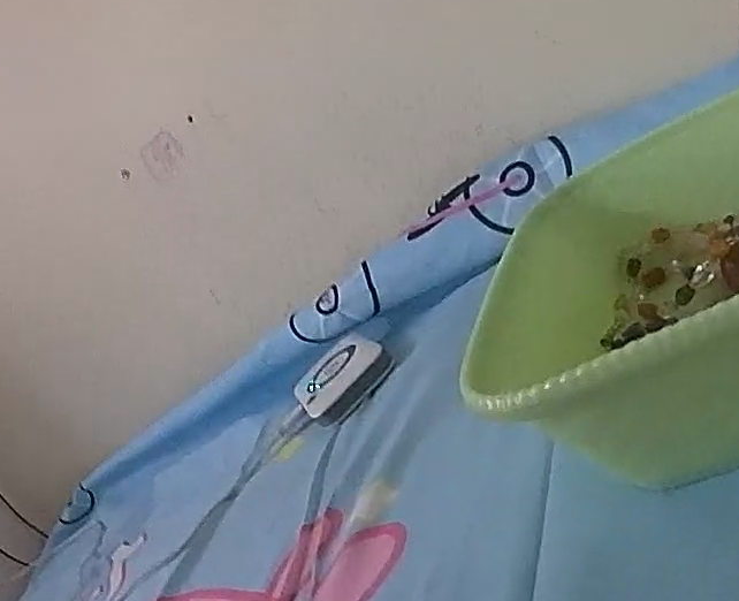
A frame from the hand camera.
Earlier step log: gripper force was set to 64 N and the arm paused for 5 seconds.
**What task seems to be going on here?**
Small colourful items are being collected in or taken out of a container.

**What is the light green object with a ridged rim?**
A plastic basin

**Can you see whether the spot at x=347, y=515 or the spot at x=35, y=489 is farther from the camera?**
The spot at x=35, y=489.

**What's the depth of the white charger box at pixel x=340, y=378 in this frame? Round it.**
Roughly 43 cm.

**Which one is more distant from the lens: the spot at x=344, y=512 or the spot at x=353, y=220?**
The spot at x=353, y=220.

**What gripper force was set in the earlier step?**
64 N

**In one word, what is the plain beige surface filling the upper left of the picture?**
Wall

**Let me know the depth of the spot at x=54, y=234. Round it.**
Roughly 59 cm.

